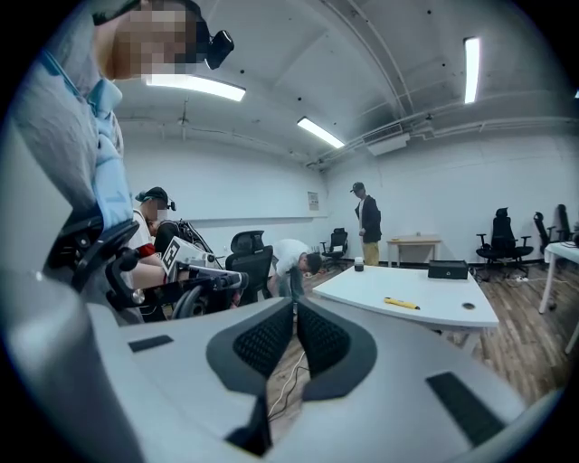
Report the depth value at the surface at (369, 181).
10.7 ft

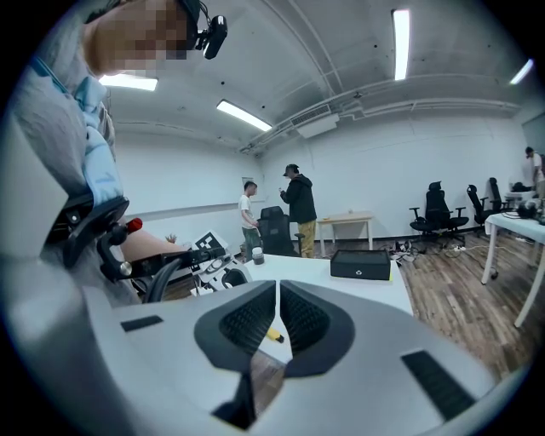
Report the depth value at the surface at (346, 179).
9.0 ft

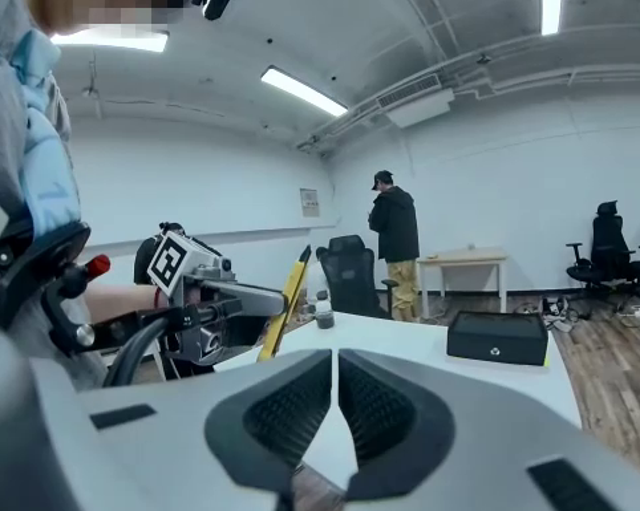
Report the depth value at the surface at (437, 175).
8.7 ft

